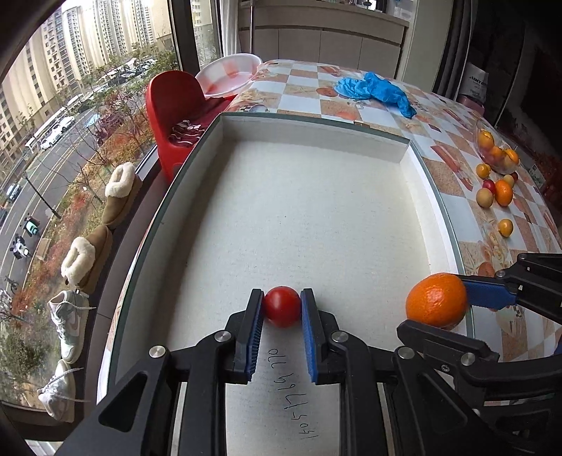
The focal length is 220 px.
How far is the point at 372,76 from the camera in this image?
322 mm

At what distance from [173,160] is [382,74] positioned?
4.951ft

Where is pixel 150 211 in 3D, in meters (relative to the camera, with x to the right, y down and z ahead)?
(-0.558, -0.117, 0.780)

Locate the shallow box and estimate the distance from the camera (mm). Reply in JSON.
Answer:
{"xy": [315, 217], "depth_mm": 165}

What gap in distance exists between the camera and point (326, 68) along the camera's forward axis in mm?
422

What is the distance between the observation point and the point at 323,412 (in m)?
0.09

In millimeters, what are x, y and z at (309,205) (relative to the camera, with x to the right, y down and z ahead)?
(21, -28, 172)

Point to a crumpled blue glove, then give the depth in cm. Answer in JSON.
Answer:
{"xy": [375, 90], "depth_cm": 30.4}

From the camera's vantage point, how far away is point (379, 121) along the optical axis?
0.27 m

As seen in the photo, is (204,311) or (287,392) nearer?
(287,392)

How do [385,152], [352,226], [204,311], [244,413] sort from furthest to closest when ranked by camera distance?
[385,152]
[352,226]
[204,311]
[244,413]

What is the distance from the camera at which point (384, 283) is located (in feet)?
0.45

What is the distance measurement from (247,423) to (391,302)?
4.74 inches

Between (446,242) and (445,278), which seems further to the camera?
(446,242)

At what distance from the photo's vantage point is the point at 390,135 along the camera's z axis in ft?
0.62

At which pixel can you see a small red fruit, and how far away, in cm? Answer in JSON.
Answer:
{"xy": [283, 305], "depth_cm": 11.0}

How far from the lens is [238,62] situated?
2.969ft

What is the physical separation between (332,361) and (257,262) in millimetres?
87

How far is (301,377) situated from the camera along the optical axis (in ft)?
0.35

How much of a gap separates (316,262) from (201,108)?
3.054ft
